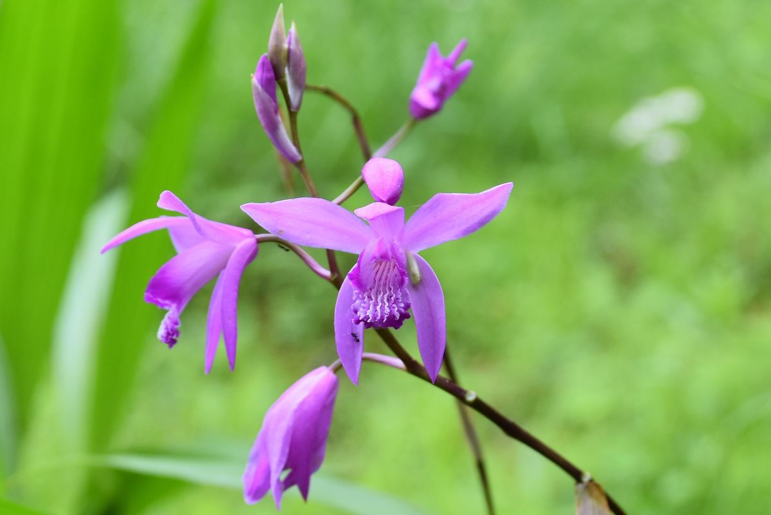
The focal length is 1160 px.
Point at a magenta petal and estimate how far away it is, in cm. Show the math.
Position in the image: (231, 294)
Endpoints: (231, 369), (243, 240)
Apparent size = sqrt((243 - 231)^2 + (369 - 240)^2) = 130 px
Real size: about 2.5 cm
Depth = focal length * real size / apparent size = 1160 * 2.5 / 130 = 22.3 cm
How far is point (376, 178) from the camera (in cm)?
21.3
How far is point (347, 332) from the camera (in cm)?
22.7
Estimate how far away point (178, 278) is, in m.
0.237
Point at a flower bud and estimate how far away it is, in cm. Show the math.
Position in the image: (295, 69)
Endpoints: (293, 22), (297, 110)
Apparent size = sqrt((297 - 293)^2 + (110 - 22)^2) = 88 px
Real size: about 1.8 cm
Depth = focal length * real size / apparent size = 1160 * 1.8 / 88 = 23.7 cm
